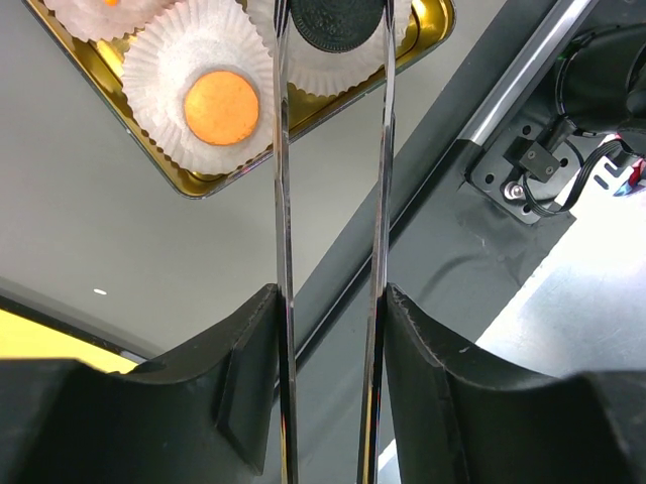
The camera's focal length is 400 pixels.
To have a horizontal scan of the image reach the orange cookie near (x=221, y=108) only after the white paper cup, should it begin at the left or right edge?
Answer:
Right
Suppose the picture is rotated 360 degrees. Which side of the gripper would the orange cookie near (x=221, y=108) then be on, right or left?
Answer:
Left
